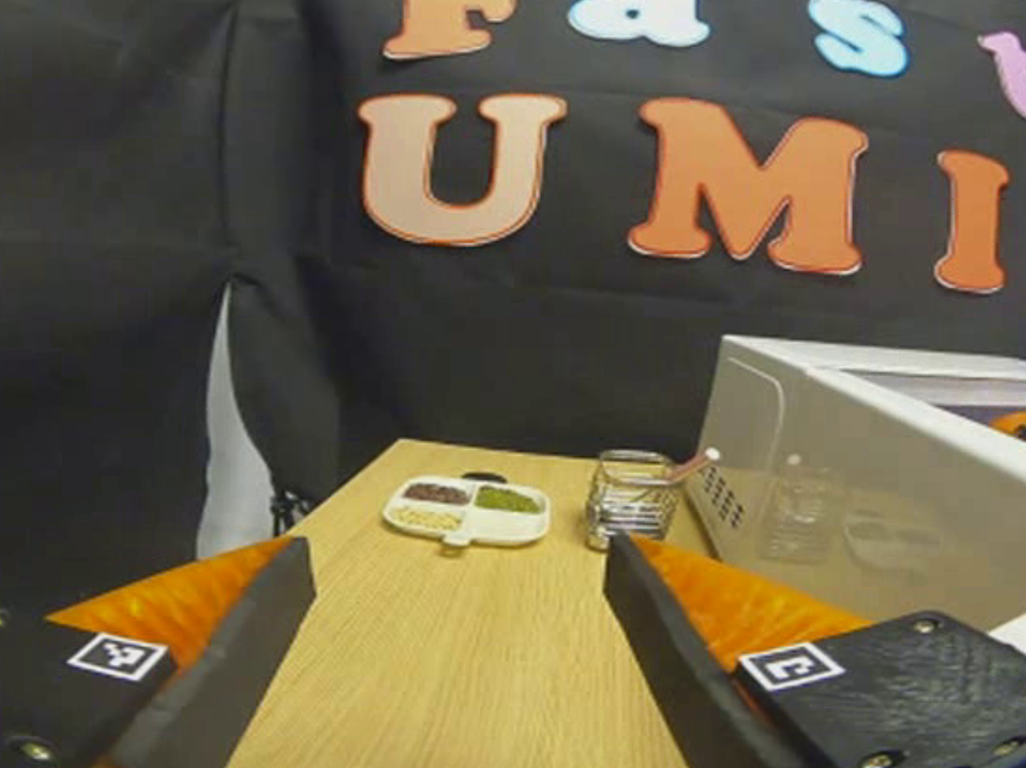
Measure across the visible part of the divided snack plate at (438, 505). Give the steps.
True span ≈ 17.0 cm
Edges: (386, 504), (546, 522)
Apparent span = √((546 − 386)² + (522 − 504)²) = 161 px
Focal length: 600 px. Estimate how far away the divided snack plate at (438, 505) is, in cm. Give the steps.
Distance = focal length × true span / apparent span = 600 × 17.0 / 161 = 63.4 cm
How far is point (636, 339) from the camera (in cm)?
86.1
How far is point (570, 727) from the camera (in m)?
0.27
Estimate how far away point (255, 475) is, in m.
1.11
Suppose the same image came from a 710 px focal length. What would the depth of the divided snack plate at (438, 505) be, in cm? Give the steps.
Distance = focal length × true span / apparent span = 710 × 17.0 / 161 = 75.0 cm
